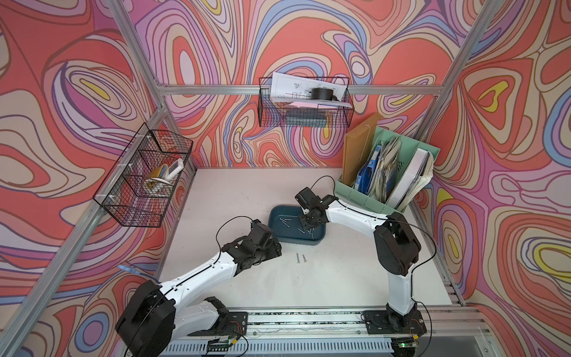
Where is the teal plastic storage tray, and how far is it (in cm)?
(283, 222), 100.4 cm
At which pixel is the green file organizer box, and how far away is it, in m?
(396, 170), 1.016 m
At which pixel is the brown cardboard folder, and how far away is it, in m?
(358, 145), 0.981 m
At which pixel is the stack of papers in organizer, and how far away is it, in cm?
(382, 186), 95.6 cm
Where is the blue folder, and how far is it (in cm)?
(364, 178), 100.8 cm
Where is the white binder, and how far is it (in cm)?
(409, 176), 85.0 cm
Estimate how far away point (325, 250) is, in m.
0.923
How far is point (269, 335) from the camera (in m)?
0.730
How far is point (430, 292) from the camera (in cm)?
82.6
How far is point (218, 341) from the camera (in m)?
0.715
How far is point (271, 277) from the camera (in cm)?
85.4
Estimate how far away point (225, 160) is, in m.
1.233
